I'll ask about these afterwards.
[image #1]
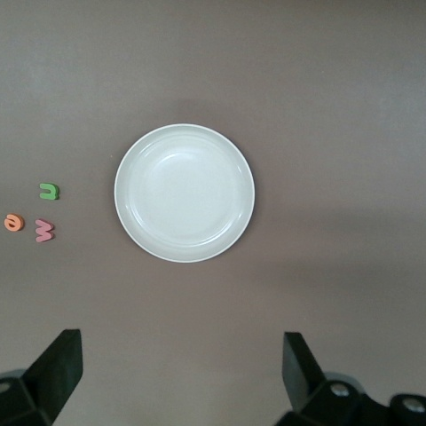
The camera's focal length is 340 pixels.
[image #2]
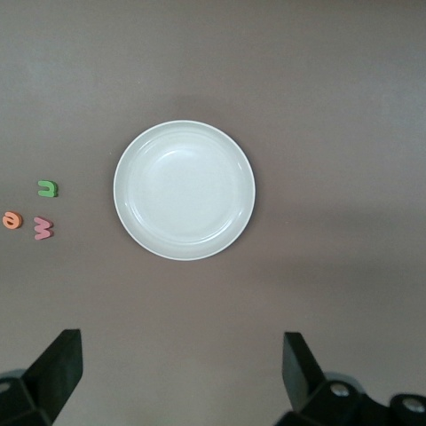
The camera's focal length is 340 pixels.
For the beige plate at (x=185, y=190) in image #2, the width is 200 millimetres.
